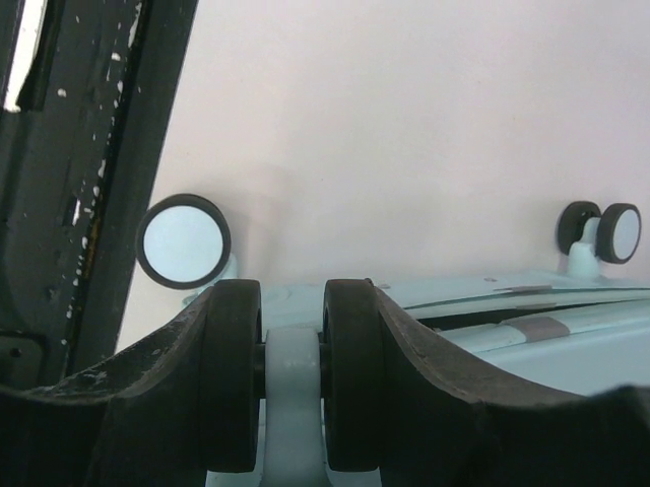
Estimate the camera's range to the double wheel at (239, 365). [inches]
3.9 inches

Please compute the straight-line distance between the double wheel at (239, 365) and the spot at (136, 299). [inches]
8.7 inches

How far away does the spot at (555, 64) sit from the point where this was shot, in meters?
0.404 meters

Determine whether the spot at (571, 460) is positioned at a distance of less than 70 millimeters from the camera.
yes

